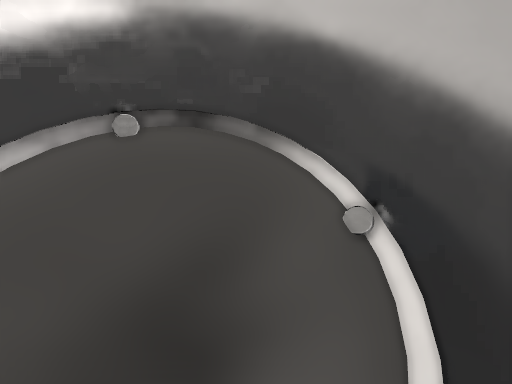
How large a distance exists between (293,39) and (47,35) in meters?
0.15

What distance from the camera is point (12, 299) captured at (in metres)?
0.13

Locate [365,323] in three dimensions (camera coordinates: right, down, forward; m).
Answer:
(0.058, 0.070, 0.138)

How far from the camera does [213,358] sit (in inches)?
4.77

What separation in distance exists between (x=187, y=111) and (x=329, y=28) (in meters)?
0.12

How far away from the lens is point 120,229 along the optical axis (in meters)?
0.16

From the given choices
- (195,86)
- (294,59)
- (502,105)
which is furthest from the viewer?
(195,86)

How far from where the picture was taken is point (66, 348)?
11.8 centimetres

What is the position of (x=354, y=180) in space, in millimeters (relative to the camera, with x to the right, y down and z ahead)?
(69, -8, 183)

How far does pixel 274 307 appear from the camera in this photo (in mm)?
138

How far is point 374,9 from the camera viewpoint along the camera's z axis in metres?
0.13

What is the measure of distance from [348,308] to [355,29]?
0.15 metres

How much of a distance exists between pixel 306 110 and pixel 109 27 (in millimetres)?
137

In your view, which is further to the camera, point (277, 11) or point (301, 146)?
point (301, 146)

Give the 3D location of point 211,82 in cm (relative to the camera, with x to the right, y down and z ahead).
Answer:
(-3.4, -8.3, 19.9)

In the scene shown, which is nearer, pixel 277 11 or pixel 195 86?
pixel 277 11

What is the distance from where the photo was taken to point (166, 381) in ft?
0.38

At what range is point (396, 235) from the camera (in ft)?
0.52

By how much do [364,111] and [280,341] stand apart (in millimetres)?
135

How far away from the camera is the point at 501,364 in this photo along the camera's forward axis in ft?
0.31

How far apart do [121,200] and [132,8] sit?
0.389ft

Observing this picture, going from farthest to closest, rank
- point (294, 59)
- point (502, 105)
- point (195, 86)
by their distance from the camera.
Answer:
point (195, 86) → point (294, 59) → point (502, 105)

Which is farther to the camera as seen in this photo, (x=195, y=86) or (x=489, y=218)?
(x=195, y=86)
